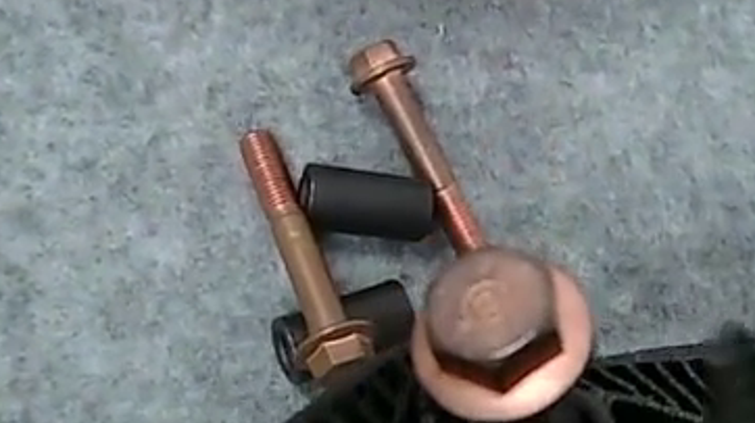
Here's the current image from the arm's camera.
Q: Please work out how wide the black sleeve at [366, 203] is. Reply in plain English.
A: Around 0.7 in across.
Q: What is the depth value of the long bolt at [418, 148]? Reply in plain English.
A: About 10.4 in from the camera.
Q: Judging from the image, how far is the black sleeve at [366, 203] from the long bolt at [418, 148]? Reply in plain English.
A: They're about 1.0 in apart.
